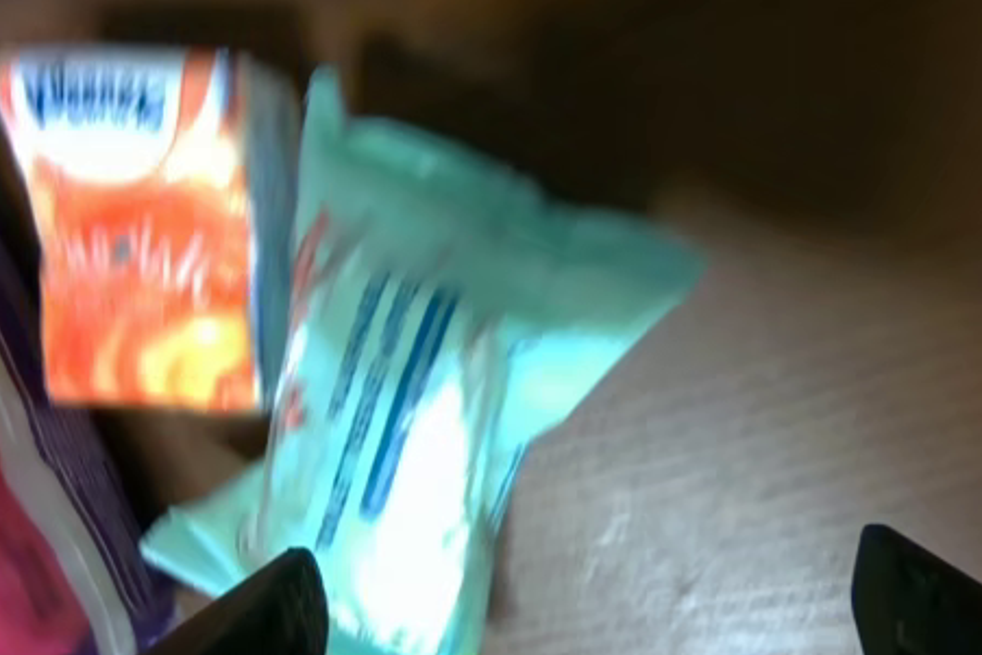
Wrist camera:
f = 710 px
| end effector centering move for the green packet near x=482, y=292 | 0.02 m left, 0.03 m up. |
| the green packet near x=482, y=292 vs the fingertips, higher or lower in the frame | Higher. |
